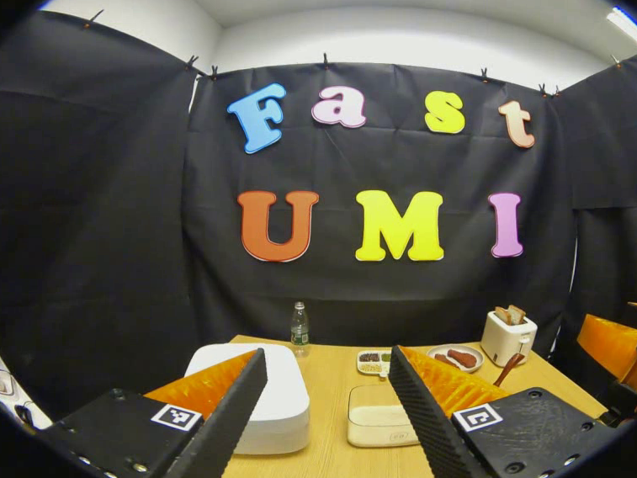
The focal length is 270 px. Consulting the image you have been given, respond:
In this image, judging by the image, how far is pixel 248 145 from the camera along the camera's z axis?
95.8cm

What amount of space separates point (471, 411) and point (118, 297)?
97.4 centimetres

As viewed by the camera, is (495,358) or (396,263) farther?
(396,263)

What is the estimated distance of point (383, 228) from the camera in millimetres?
917

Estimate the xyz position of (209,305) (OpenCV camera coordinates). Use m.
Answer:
(-0.433, 0.296, 0.976)

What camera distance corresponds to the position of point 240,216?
970 millimetres

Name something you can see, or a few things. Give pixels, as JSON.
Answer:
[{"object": "rice cooker", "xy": [271, 400]}]

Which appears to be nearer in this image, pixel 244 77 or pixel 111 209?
pixel 111 209

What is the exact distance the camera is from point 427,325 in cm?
90.1

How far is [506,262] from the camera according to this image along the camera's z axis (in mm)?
822

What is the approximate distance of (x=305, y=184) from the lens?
0.942m

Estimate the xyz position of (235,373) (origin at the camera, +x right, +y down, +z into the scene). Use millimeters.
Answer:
(-43, 76, 115)

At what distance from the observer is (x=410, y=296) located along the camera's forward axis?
907 millimetres

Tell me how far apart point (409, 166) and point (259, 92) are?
702 millimetres

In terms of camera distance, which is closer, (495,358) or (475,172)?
(495,358)

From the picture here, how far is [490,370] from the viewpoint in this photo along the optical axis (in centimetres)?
56.9

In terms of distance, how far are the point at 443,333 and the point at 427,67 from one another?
1.254 metres

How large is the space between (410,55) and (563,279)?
1247 mm
